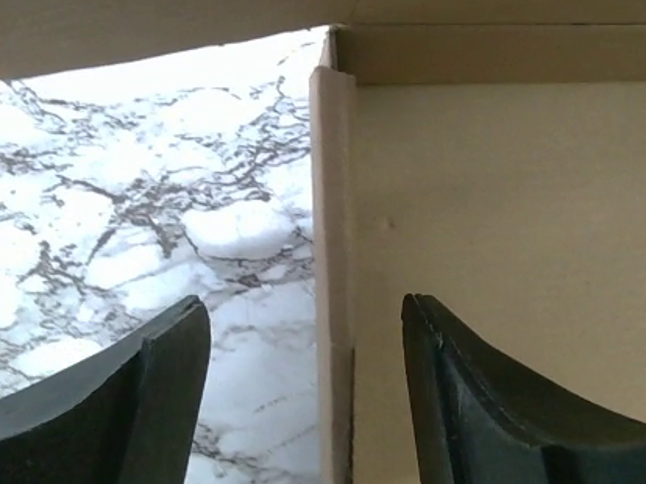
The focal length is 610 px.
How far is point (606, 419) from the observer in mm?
75

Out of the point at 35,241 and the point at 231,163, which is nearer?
the point at 35,241

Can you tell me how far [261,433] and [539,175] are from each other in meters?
0.138

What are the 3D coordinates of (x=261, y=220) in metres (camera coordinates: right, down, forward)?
(-0.023, -0.008, 0.233)

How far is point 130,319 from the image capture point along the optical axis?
21.5 centimetres

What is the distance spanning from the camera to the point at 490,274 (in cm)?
22.1

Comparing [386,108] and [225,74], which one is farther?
[225,74]

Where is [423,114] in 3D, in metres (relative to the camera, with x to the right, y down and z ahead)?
(0.037, -0.047, 0.224)

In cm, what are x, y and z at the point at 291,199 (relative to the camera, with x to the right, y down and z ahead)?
(-1.2, -1.7, 23.8)

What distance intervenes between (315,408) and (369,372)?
2.4 centimetres

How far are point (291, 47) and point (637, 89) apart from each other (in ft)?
0.455

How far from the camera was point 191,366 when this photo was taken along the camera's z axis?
12.6 cm

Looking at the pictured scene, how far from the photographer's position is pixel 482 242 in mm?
222

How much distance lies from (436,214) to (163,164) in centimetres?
10.3

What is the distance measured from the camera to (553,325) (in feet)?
0.737

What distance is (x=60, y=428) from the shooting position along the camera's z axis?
0.238ft

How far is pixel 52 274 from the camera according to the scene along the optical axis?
214 millimetres

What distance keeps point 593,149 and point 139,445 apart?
20.2 cm

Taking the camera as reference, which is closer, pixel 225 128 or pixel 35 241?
pixel 35 241

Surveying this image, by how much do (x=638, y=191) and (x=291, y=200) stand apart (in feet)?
0.443

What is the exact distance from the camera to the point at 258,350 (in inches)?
8.71
